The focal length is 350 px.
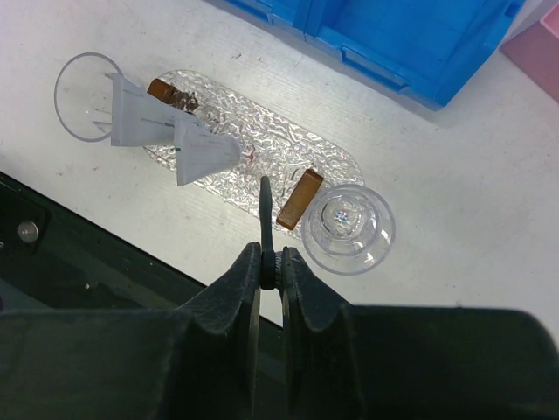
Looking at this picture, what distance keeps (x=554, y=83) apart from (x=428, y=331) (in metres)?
0.419

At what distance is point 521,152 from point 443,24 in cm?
16.0

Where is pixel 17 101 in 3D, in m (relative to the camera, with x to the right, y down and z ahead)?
(-0.335, -0.138, 0.438)

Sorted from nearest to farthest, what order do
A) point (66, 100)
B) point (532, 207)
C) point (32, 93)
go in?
1. point (66, 100)
2. point (532, 207)
3. point (32, 93)

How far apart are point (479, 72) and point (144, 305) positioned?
48.2 cm

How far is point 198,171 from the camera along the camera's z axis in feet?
0.863

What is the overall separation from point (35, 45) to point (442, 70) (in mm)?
486

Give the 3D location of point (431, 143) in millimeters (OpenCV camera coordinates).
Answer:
(170, -71, 377)

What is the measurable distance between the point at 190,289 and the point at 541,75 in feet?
1.481

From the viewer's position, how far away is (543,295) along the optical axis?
0.381 meters

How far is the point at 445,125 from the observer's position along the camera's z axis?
373mm

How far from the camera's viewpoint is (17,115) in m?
0.441

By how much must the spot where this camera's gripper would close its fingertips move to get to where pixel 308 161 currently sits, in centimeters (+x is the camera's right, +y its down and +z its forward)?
(3.9, -7.3, 24.7)

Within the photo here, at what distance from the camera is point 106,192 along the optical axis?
43.8 cm

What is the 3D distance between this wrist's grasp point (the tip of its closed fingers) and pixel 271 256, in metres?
0.004

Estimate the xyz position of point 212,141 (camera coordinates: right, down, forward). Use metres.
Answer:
(-0.053, -0.055, 0.279)

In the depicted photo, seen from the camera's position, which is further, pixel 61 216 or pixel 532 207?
pixel 61 216

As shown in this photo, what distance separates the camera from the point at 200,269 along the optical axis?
0.433 meters

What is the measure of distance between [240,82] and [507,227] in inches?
13.41

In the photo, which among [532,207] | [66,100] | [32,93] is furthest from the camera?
[32,93]

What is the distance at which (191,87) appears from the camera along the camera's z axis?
0.404 meters

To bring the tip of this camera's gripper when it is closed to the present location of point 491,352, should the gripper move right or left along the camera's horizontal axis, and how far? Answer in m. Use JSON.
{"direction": "right", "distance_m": 0.022}

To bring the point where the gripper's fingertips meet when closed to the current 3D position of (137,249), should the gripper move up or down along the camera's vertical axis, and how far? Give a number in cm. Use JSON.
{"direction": "down", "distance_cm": 3.4}

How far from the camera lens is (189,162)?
0.250m

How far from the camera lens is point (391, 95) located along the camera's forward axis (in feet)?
1.236
